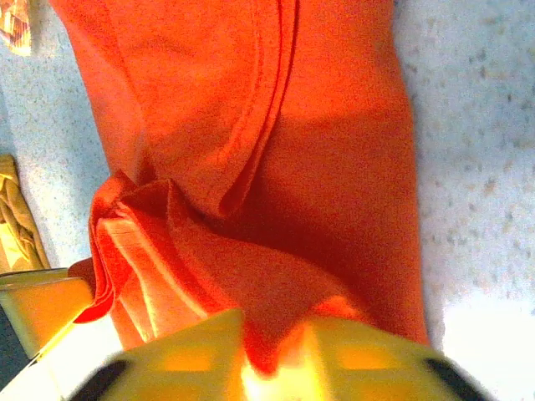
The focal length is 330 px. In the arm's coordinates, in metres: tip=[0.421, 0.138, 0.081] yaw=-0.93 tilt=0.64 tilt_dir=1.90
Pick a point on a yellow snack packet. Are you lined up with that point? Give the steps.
Yellow snack packet: pixel (15, 35)
Going straight down, the gripper lands at: (287, 313)
Error right in the image ≈ -0.281 m
Error up in the image ≈ 0.120 m
Image right, in the arm's axes = (cos(yaw), sin(yaw)) = (cos(-0.93), sin(-0.93)) = (0.598, -0.802)
Image up, in the arm's axes = (-sin(yaw), cos(yaw)) = (0.802, 0.598)
Move = error right · image right + error up · image up = -0.281 · (0.598, -0.802) + 0.120 · (0.802, 0.598) = (-0.072, 0.297) m
New position = tip + move = (0.421, 0.138) + (-0.072, 0.297) = (0.349, 0.435) m
Distance to move = √((-0.072)² + 0.297²) = 0.306 m
Lined up (within 0.02 m)? 0.306 ≥ 0.02, so no
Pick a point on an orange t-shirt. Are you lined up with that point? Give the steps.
Orange t-shirt: pixel (253, 120)
Going straight down, the gripper lands at: (287, 313)
Error right in the image ≈ -0.045 m
Error up in the image ≈ 0.055 m
Image right, in the arm's axes = (cos(yaw), sin(yaw)) = (cos(-0.93), sin(-0.93)) = (0.598, -0.802)
Image up, in the arm's axes = (-sin(yaw), cos(yaw)) = (0.802, 0.598)
Move = error right · image right + error up · image up = -0.045 · (0.598, -0.802) + 0.055 · (0.802, 0.598) = (0.017, 0.069) m
New position = tip + move = (0.421, 0.138) + (0.017, 0.069) = (0.438, 0.207) m
Distance to move = √(0.017² + 0.069²) = 0.071 m
Lined up (within 0.02 m)? 0.071 ≥ 0.02, so no
